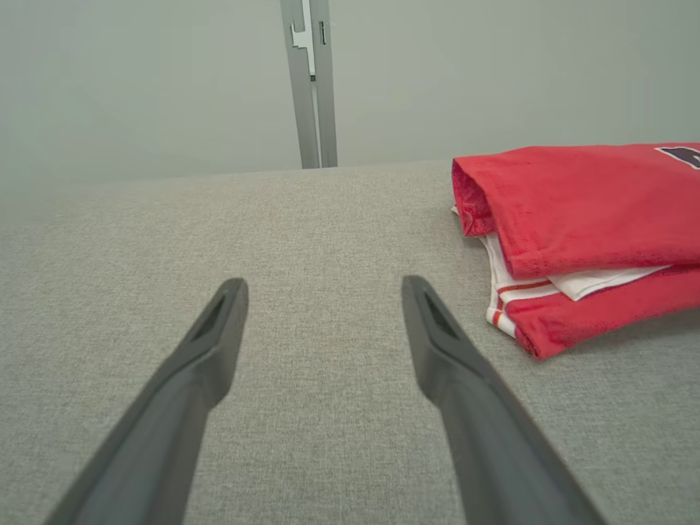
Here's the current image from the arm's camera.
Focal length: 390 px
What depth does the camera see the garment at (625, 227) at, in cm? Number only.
24.1

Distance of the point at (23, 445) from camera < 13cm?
No.

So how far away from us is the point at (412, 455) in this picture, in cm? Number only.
18.9

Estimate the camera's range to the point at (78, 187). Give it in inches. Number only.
18.6

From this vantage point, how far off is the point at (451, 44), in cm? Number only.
66.6

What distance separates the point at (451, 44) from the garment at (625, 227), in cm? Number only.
55.1

